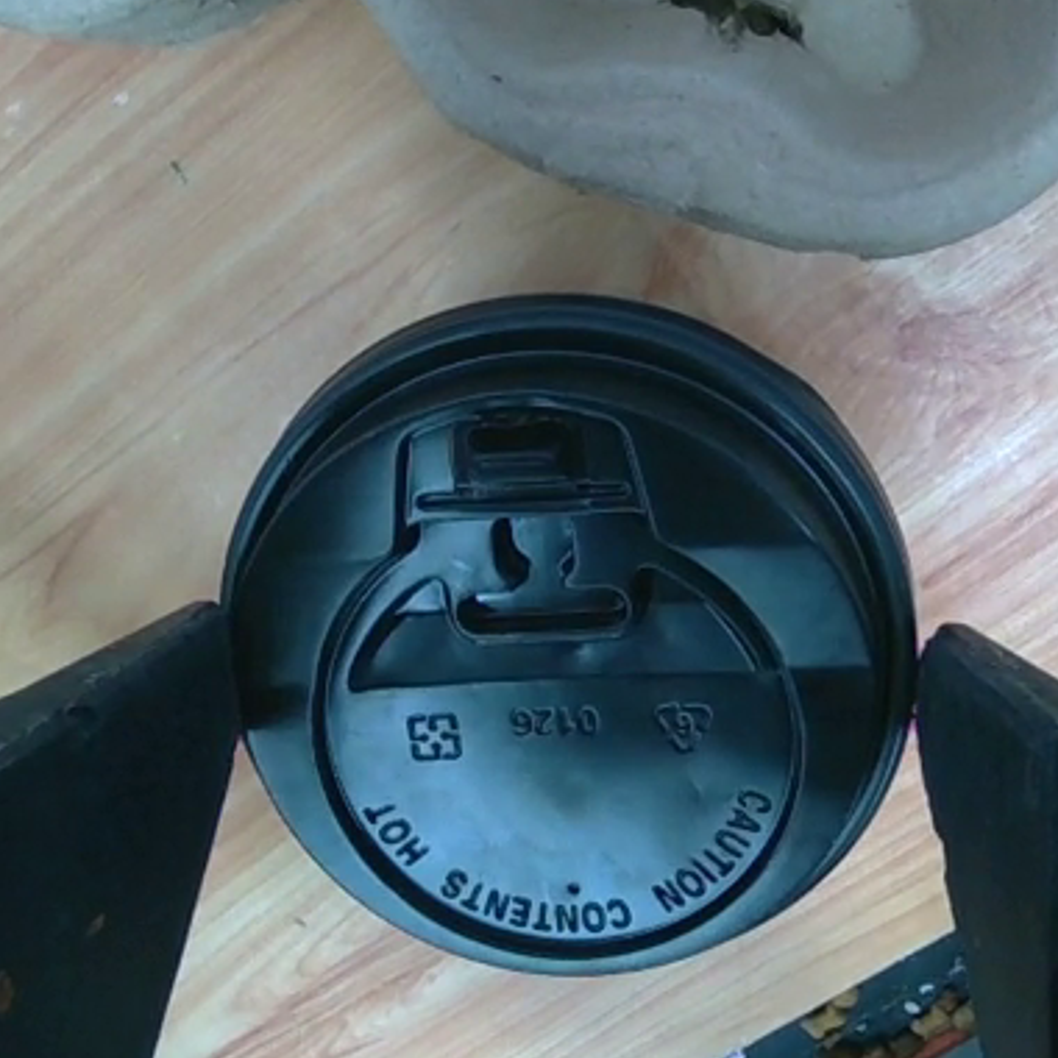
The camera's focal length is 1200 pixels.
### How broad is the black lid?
Around 82 mm.

